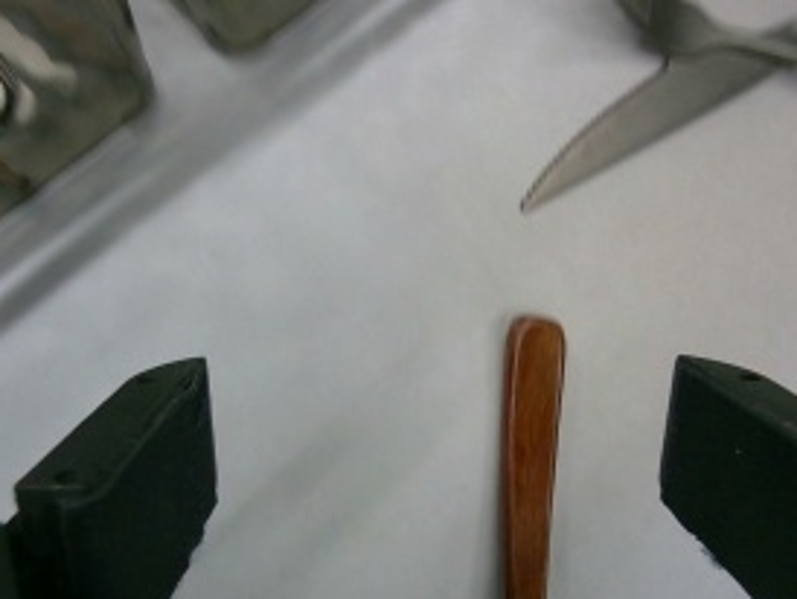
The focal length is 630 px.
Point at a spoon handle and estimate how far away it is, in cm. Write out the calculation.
Pixel: (536, 338)
Edges: (504, 506), (551, 509)
Size in the image = sqrt((551 - 504)**2 + (509 - 506)**2) = 47 px
Actual size ~ 1.2 cm
Distance from the camera = focal length * actual size / size in the image = 630 * 1.2 / 47 = 16.1 cm
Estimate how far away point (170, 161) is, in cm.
17.2
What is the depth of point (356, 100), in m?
0.184
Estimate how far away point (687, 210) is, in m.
0.193
